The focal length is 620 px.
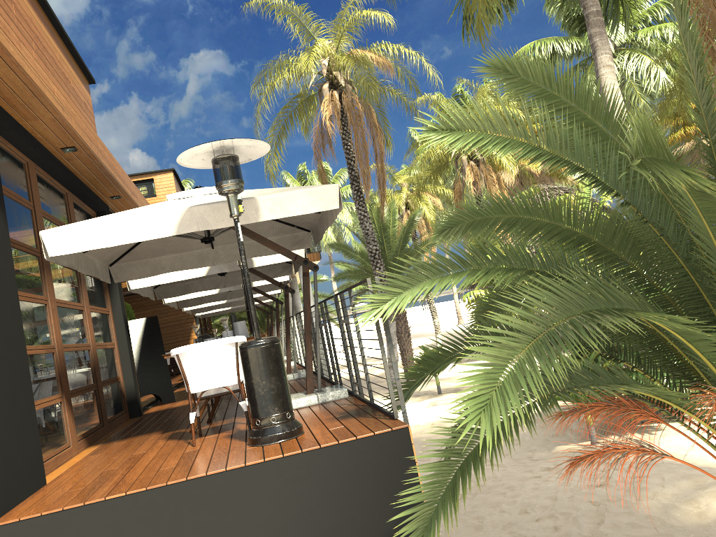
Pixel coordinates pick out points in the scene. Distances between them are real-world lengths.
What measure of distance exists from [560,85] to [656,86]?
23036mm

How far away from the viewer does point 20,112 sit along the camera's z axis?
5221mm

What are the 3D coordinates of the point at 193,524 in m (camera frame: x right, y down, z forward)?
(-0.99, 1.60, 3.71)

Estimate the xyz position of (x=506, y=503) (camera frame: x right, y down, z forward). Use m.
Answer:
(1.77, 2.94, 7.38)

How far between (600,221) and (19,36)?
4.56 m

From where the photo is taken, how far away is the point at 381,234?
21.1m

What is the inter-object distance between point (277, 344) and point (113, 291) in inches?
191

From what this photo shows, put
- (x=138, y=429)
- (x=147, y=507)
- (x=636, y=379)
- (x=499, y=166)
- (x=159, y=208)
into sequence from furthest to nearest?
(x=499, y=166) > (x=138, y=429) > (x=159, y=208) > (x=636, y=379) > (x=147, y=507)

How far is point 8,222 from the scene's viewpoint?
203 inches

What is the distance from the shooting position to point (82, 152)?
645 centimetres

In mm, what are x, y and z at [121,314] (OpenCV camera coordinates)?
(-3217, 793, 8427)

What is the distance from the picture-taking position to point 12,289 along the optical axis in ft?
14.9

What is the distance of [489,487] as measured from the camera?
8287 mm

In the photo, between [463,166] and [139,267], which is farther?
[463,166]

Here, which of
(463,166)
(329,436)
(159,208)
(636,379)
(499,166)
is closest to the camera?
(329,436)

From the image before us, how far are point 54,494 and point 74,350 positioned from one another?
254 cm

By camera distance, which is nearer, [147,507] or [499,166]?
[147,507]

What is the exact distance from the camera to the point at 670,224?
4074 mm

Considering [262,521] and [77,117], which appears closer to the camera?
[262,521]

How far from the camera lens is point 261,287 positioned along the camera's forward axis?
1408 centimetres

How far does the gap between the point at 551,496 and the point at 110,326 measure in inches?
233

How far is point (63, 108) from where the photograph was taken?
218 inches

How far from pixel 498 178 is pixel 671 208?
1819cm
